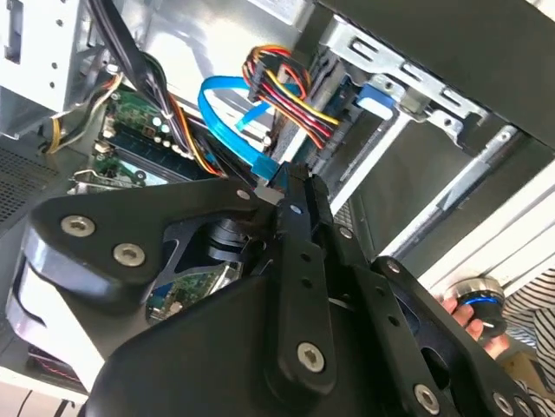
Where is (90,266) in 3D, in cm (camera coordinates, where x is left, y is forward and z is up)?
(3.7, 6.7, -1.2)

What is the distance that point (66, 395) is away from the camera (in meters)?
0.332

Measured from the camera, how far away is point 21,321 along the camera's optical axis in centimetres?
8.0

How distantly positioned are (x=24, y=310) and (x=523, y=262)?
50.6 centimetres

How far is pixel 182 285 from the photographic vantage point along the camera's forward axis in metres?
0.468

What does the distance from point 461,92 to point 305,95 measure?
0.102 meters

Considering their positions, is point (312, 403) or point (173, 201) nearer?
point (312, 403)

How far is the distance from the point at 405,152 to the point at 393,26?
16.4 cm

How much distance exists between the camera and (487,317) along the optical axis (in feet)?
1.381

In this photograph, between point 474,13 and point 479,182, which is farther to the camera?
point 479,182

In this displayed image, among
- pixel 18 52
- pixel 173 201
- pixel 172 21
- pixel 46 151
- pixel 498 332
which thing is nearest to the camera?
pixel 173 201

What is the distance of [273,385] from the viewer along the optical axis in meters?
0.063

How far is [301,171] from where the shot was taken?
0.159 metres

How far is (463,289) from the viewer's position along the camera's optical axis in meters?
0.446

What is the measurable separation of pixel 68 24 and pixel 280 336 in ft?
0.533

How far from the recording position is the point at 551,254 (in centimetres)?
41.2

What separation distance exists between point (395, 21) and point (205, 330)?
0.128 metres

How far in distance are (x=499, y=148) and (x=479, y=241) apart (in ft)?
0.958

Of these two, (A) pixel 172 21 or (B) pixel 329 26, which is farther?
(A) pixel 172 21

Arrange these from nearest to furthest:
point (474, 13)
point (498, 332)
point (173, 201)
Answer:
1. point (173, 201)
2. point (474, 13)
3. point (498, 332)

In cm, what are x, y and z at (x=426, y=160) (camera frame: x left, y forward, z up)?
(-10.5, 24.0, 3.2)

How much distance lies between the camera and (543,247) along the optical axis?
0.407 meters

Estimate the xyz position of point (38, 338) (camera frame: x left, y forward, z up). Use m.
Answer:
(0.056, 0.079, -0.031)
